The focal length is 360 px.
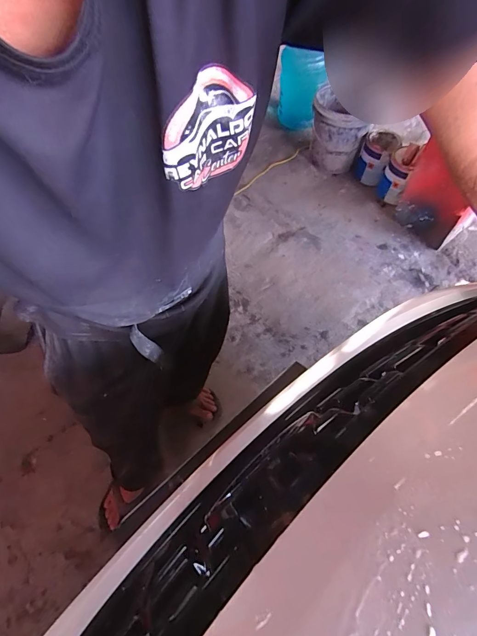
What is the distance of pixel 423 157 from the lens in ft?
4.66

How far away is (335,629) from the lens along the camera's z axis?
24.3cm

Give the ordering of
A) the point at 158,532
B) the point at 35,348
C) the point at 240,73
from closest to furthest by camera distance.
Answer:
the point at 240,73, the point at 158,532, the point at 35,348

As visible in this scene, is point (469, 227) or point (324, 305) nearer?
point (324, 305)

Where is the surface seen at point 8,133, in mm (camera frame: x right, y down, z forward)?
(-112, -90, 177)

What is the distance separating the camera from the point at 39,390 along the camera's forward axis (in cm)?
128.3

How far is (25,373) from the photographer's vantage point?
1.30 meters

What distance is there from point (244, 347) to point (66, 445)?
67.8 centimetres

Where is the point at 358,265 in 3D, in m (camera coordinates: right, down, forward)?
(0.490, -0.216, 1.492)

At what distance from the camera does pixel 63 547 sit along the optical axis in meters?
1.03

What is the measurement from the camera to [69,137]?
19.0cm

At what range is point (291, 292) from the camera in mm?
1483

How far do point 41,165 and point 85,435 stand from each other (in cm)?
118.1

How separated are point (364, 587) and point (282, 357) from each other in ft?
3.60

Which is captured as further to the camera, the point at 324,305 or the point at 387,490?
the point at 324,305

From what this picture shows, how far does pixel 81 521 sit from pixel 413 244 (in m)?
1.61

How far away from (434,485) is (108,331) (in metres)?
0.47

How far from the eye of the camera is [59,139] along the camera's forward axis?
0.619 ft

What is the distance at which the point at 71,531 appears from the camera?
3.455 ft

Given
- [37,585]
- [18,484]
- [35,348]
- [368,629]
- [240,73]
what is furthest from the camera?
[35,348]

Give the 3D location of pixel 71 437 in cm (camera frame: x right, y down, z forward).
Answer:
(-54.5, 39.0, 119.2)

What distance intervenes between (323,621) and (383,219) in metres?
1.66

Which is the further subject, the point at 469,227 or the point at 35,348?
the point at 469,227
